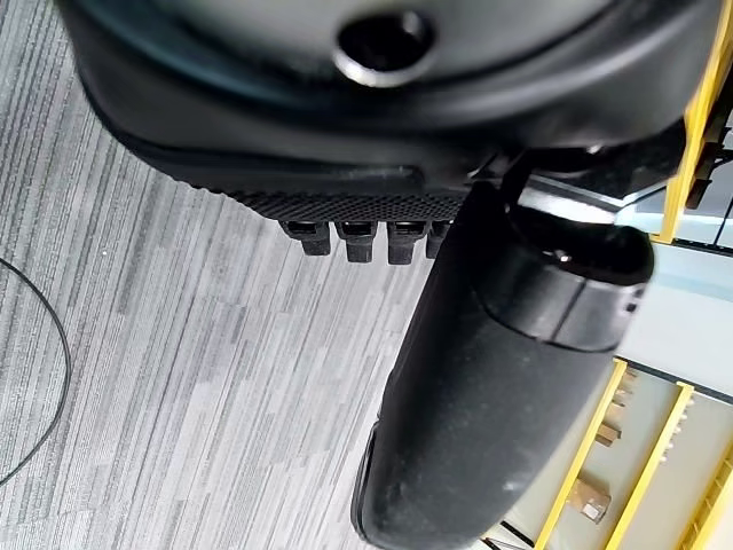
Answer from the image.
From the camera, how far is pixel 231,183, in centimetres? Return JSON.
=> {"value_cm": 6.5}
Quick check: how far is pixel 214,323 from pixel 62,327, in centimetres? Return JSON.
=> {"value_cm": 23.9}
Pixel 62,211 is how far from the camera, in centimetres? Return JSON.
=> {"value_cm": 47.6}
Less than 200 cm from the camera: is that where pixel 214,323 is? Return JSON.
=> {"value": true}
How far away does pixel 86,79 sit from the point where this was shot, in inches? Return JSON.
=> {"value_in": 1.9}
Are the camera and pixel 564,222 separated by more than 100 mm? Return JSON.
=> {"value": false}
